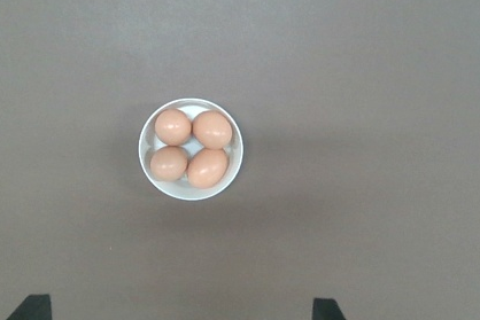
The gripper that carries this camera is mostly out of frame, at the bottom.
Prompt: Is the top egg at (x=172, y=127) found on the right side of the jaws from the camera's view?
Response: Nope

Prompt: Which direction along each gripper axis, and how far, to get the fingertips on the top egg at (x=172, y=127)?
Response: Left 3.4 centimetres, up 4.2 centimetres, forward 34.3 centimetres

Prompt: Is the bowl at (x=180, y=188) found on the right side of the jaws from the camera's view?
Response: Nope

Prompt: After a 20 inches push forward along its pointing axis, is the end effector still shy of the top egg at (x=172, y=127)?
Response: Nope

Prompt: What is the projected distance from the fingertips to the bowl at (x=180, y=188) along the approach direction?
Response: 36.3 centimetres

